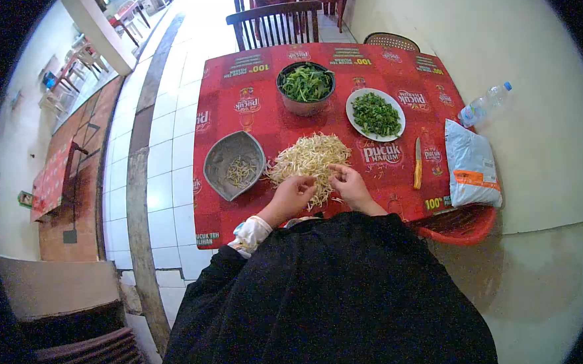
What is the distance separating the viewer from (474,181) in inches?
19.93

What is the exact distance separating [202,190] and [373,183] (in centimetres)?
54.9

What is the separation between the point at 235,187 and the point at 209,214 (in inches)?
4.72

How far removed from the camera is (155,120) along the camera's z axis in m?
1.476

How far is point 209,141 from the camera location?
654mm

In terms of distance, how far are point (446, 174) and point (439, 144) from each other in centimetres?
12.6

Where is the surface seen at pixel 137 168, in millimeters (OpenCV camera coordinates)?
(-1348, -141, 1398)

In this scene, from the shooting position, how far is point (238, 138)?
63.2 cm

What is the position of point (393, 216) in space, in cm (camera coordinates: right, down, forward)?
(32.1, 10.7, 57.8)

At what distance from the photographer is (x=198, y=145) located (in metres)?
0.652

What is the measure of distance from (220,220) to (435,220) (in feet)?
2.324

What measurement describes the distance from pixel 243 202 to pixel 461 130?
2.698 ft

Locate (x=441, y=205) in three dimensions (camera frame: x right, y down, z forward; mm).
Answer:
(537, 78, 579)

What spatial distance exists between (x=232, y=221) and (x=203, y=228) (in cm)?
10.1

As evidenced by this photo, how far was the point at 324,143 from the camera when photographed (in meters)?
0.604

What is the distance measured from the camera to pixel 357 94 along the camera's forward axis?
2.176 feet

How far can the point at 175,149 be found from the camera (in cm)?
145.3

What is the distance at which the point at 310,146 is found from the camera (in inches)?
23.75
